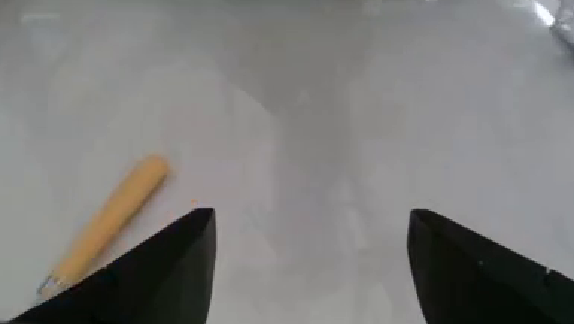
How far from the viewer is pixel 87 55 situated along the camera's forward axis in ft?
1.253

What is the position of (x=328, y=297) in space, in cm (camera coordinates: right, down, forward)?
(2.2, 7.4, 26.4)

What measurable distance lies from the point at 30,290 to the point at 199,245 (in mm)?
212

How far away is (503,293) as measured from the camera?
0.237ft

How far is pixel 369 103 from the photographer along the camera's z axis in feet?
1.215

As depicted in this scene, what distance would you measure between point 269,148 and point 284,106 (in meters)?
0.045

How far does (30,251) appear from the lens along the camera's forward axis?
0.266 m

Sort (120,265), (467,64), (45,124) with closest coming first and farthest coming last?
(120,265), (45,124), (467,64)

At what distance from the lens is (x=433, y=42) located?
1.416 ft

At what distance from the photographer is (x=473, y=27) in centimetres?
45.3

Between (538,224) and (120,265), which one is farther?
(538,224)

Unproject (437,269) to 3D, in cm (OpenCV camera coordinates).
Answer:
(2.8, 2.0, 9.2)

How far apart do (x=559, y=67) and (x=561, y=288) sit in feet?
1.369

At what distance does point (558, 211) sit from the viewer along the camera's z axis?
31.8 cm

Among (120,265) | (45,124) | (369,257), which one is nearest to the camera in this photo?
(120,265)

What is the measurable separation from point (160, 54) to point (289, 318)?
24.2 centimetres

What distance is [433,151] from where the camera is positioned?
0.343 meters

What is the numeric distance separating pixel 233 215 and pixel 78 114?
0.142 m

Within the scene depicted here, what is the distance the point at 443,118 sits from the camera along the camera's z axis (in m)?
0.368

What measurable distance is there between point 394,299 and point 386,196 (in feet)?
0.231

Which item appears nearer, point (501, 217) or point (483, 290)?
point (483, 290)

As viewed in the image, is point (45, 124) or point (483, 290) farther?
point (45, 124)

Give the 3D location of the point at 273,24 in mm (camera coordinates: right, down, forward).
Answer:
(-12, -125, 431)
